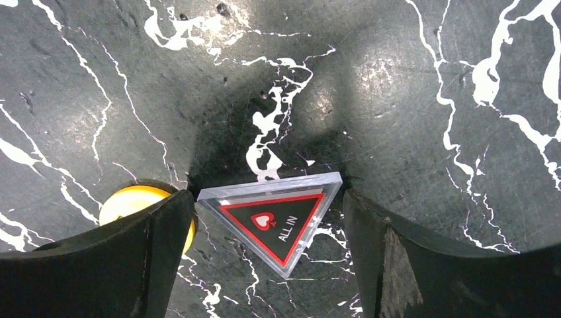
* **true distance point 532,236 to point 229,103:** 18.7 centimeters
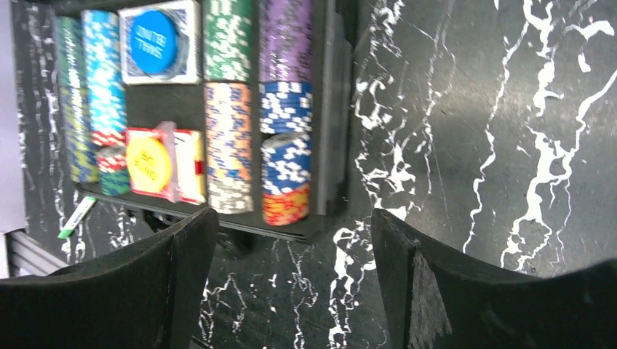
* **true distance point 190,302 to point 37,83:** 54.1 centimeters
